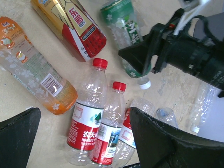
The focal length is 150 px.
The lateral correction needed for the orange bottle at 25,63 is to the left.
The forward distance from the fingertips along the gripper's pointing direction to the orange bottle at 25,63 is 3.7 in.
